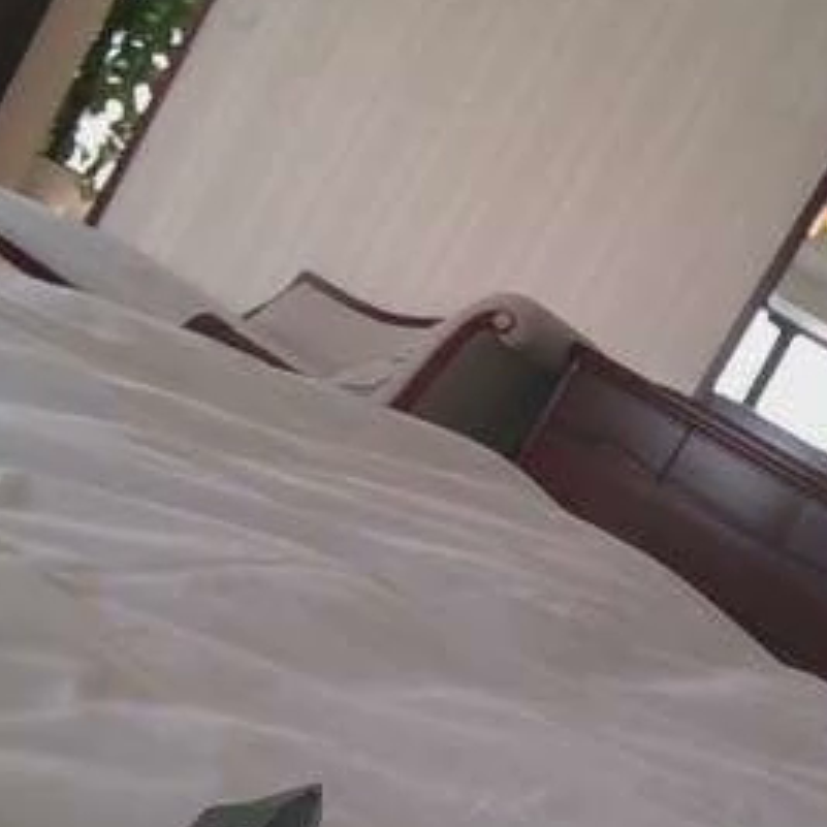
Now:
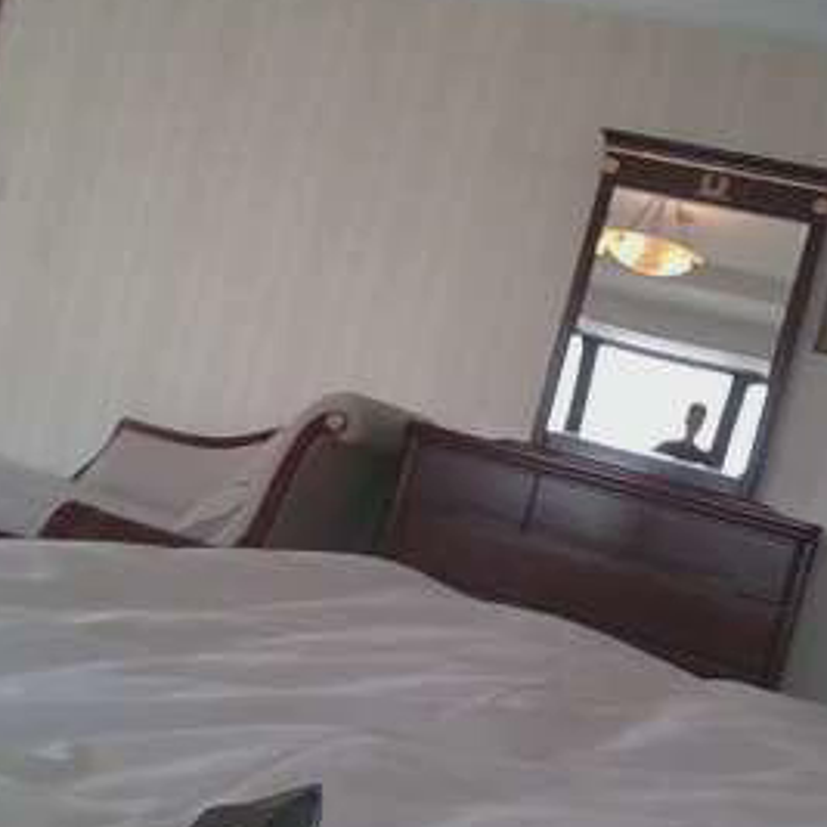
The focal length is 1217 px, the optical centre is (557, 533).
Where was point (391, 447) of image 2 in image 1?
[551, 364]
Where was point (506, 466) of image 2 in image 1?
[659, 412]
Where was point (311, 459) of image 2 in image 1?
[468, 353]
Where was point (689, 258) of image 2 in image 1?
out of view
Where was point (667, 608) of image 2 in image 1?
[781, 600]
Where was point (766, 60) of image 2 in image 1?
out of view
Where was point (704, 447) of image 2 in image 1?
out of view
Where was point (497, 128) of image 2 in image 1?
[747, 72]
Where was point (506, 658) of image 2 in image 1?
[573, 570]
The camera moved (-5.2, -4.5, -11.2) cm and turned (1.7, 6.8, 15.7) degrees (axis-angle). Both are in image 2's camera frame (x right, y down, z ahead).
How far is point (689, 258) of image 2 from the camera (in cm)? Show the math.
In image 1: out of view, so can't triangulate
Depth ≈ 362.0 cm
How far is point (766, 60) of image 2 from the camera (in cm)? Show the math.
In image 1: out of view, so can't triangulate
Depth ≈ 360.5 cm
